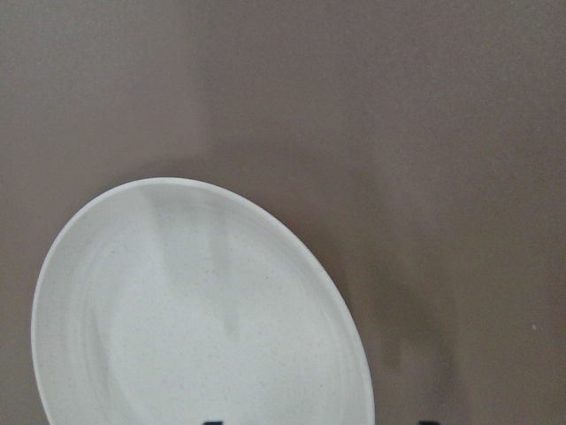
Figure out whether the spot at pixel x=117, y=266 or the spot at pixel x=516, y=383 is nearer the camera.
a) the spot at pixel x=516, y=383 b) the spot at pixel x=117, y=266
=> a
